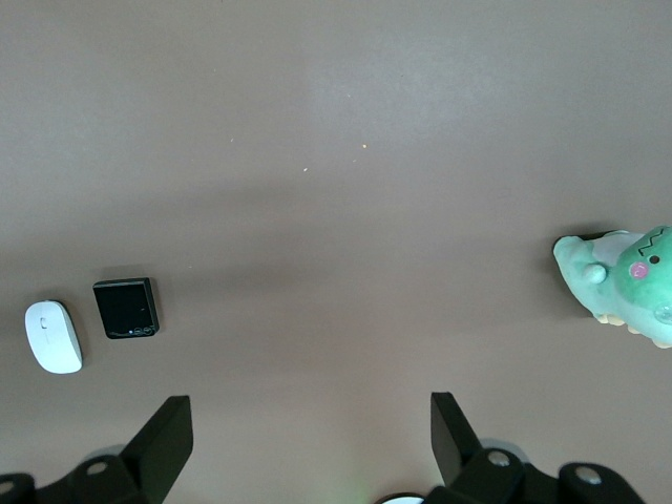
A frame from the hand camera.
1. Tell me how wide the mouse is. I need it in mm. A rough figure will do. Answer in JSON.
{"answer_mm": 60}
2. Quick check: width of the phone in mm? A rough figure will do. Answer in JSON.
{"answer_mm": 76}
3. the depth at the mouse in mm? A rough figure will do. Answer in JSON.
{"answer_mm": 551}
